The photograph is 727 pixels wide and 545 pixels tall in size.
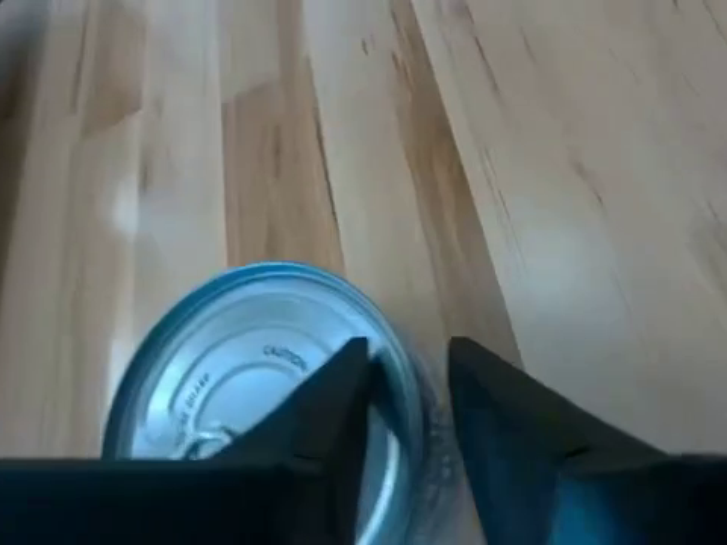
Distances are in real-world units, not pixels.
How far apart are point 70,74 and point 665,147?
287mm

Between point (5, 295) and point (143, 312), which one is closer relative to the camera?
point (143, 312)

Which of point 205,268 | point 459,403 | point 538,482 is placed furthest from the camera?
point 205,268

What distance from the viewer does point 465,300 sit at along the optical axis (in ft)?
0.456

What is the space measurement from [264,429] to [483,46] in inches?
5.99

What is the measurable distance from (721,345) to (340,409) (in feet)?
0.314

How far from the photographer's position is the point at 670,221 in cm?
12.5

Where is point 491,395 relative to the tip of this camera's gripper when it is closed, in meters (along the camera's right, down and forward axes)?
(0.009, 0.000, -0.031)

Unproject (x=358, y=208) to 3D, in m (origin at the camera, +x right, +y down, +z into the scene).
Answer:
(-0.002, -0.021, 0.164)

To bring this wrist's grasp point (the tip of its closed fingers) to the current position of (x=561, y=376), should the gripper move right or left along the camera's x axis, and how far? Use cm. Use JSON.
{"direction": "right", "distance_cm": 3.8}

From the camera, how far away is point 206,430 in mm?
117

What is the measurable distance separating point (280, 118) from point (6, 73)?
0.218 metres

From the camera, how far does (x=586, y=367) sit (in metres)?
0.121

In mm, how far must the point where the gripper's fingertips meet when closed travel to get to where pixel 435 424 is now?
26

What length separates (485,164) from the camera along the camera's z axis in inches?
5.98

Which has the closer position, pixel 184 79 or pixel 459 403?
pixel 459 403

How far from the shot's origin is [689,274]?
119 mm

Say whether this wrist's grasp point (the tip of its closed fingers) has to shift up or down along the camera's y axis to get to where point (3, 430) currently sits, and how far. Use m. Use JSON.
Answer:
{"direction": "down", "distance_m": 0.042}

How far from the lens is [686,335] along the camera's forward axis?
0.377 ft

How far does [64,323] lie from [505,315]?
17.4cm

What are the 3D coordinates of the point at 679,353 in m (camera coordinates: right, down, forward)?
(0.075, 0.019, 0.114)

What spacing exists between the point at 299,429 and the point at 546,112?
0.127 m

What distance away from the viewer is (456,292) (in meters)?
0.141

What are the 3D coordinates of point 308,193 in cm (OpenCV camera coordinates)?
(-2.0, -2.8, 17.5)

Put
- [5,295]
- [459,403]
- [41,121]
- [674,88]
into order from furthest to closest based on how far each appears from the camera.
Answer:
[41,121]
[5,295]
[674,88]
[459,403]

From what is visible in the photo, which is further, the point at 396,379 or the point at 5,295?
the point at 5,295

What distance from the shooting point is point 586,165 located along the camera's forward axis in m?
0.139
